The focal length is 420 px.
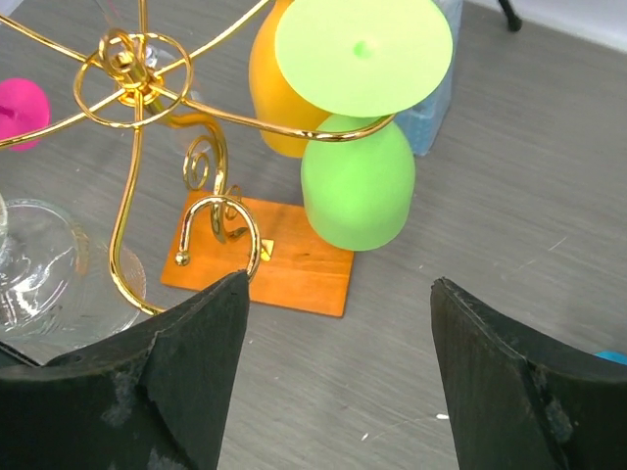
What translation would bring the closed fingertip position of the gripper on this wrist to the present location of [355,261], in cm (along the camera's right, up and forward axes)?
(4.2, -1.5, 35.0)

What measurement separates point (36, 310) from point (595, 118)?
62.7cm

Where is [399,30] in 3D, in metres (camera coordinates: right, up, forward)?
(0.037, 0.088, 0.181)

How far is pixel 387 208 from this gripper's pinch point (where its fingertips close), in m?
0.131

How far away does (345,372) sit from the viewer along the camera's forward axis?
1.504 feet

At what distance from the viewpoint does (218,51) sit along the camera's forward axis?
24.73 inches

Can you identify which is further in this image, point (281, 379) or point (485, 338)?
point (281, 379)

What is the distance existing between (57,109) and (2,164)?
0.103 meters

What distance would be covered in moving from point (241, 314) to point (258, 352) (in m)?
0.349

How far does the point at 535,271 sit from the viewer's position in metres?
0.472

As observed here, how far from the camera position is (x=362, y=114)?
167mm

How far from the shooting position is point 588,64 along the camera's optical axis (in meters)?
0.561

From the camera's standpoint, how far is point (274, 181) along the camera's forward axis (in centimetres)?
54.6

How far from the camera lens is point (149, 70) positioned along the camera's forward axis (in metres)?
0.212

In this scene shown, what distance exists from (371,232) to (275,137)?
0.114 m

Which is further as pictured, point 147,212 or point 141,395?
point 147,212

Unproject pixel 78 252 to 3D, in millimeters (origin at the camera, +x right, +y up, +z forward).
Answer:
(-111, -8, 208)

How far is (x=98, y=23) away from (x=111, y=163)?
25.1 centimetres

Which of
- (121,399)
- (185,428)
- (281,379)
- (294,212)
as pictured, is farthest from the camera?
(294,212)

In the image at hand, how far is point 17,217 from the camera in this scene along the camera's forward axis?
205 millimetres

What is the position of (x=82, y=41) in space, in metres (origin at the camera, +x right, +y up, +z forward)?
(-0.346, 0.291, 0.660)

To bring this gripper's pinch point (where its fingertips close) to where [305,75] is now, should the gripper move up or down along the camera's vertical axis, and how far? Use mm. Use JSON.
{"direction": "up", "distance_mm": 83}

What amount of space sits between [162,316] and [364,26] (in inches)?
5.80

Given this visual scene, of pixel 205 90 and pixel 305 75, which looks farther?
pixel 205 90

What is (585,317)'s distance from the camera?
449 millimetres

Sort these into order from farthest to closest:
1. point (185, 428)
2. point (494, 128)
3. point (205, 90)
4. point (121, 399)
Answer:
point (205, 90), point (494, 128), point (185, 428), point (121, 399)

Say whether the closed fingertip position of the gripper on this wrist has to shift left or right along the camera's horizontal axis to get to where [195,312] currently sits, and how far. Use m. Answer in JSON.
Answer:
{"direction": "left", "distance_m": 0.037}
